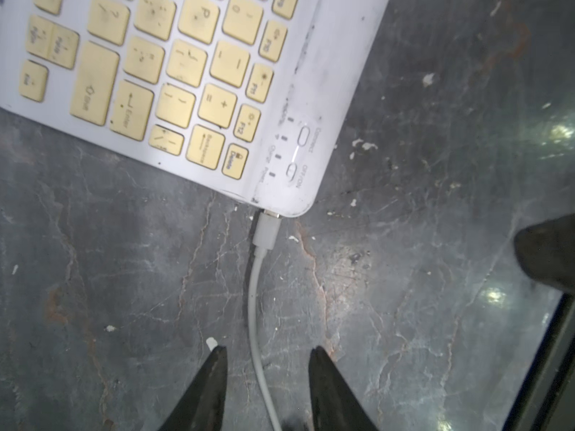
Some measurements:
- Which is nearer in depth, the spot at pixel (416, 182) or the spot at pixel (544, 390)?
- The spot at pixel (416, 182).
- Check if the spot at pixel (432, 320) is closer to camera than the spot at pixel (275, 235).
- No.
- Answer this for the image: the spot at pixel (212, 305) closer to the camera than the spot at pixel (97, 87)?
- No.
- Depth to the spot at pixel (360, 171), please. Roughly is fine. Don't use digits.
- Twelve centimetres.
